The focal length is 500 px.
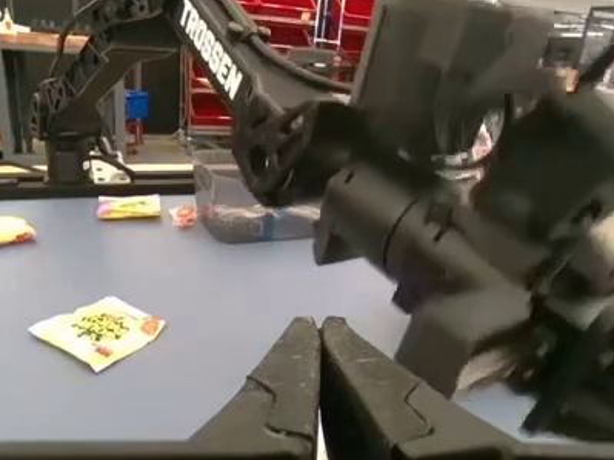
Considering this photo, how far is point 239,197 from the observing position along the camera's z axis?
58.9cm

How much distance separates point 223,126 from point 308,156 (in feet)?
11.93

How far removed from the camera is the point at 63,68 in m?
0.55

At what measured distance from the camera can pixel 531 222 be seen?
0.634 ft

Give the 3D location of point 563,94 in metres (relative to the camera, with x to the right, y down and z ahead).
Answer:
(0.092, -0.049, 0.187)

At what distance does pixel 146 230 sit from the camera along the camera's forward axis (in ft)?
1.93

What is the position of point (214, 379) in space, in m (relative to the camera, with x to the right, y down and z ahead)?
(-0.066, 0.106, 0.346)

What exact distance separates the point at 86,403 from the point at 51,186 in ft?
1.46

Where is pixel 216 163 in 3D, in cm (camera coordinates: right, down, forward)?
(-12.4, -8.9, 67.1)

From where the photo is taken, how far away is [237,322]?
420 mm

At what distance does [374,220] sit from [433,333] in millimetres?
97

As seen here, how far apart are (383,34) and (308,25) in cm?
418.3

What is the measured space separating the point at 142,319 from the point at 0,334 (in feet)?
0.35

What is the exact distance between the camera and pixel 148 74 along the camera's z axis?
376.3cm

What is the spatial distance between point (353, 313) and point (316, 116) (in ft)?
0.83

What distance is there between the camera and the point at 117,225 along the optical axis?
1.949ft

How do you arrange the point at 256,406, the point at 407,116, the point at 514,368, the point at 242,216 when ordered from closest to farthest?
the point at 256,406 → the point at 514,368 → the point at 407,116 → the point at 242,216

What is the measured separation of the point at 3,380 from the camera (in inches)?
12.45

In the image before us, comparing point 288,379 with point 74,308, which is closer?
point 288,379

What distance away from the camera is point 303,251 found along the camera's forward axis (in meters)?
0.58

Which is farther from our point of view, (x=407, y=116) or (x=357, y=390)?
(x=407, y=116)

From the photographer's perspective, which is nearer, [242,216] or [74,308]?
[74,308]

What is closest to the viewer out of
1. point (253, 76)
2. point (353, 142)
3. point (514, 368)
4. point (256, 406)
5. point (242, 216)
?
point (256, 406)
